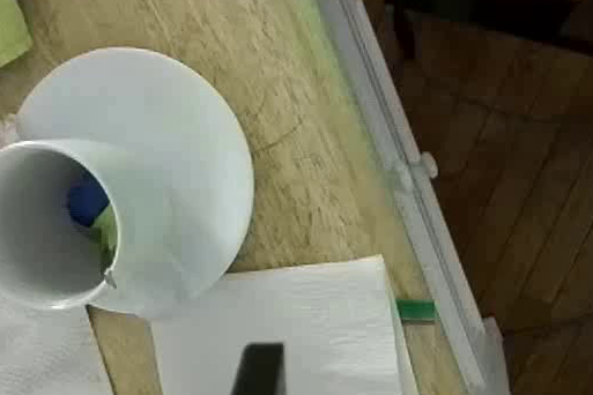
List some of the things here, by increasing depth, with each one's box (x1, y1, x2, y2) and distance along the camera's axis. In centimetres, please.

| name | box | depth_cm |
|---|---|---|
| blue object | [67, 173, 110, 229] | 53.2 |
| white saucer | [17, 47, 254, 299] | 54.2 |

